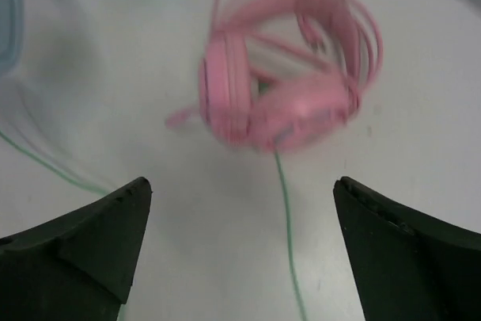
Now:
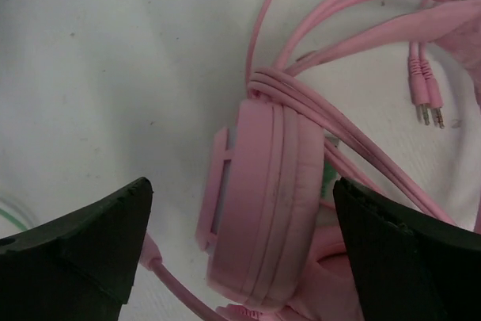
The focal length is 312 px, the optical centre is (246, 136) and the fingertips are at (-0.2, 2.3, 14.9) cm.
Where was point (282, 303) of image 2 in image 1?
[246, 114]
